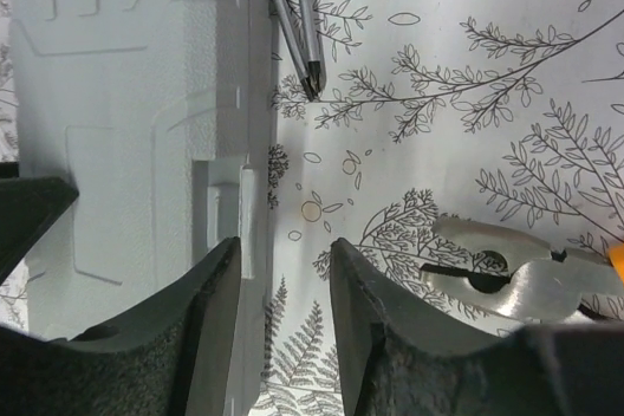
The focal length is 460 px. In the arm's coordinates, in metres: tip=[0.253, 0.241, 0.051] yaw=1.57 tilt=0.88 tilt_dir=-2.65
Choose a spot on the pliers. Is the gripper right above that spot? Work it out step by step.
Pliers: pixel (546, 281)
Going straight down, the gripper lands at: (342, 225)
Offset right in the image ~ 0.074 m
Offset up in the image ~ -0.008 m
Image right, in the arm's axes = (cos(yaw), sin(yaw)) = (cos(1.57), sin(1.57)) = (0.001, 1.000)
Image up, in the arm's axes = (-sin(yaw), cos(yaw)) = (-1.000, 0.001)
Move = offset right * image right + offset up * image up = 0.074 * (0.001, 1.000) + (-0.008) * (-1.000, 0.001) = (0.008, 0.074) m
New position = tip + move = (0.253, 0.241) + (0.008, 0.074) = (0.261, 0.315) m
Length of the move = sqrt(0.008**2 + 0.074**2) = 0.074 m
Lined up (within 0.02 m)? 0.074 >= 0.02, so no
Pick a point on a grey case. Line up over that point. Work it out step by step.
Grey case: pixel (142, 56)
Going straight down, the gripper lands at: (342, 225)
Offset right in the image ~ -0.057 m
Offset up in the image ~ 0.065 m
Image right, in the arm's axes = (cos(yaw), sin(yaw)) = (cos(1.57), sin(1.57)) = (0.001, 1.000)
Image up, in the arm's axes = (-sin(yaw), cos(yaw)) = (-1.000, 0.001)
Move = offset right * image right + offset up * image up = -0.057 * (0.001, 1.000) + 0.065 * (-1.000, 0.001) = (-0.065, -0.057) m
New position = tip + move = (0.253, 0.241) + (-0.065, -0.057) = (0.188, 0.184) m
Length of the move = sqrt((-0.065)**2 + (-0.057)**2) = 0.086 m
Already lined up (within 0.02 m)? 0.086 >= 0.02, so no
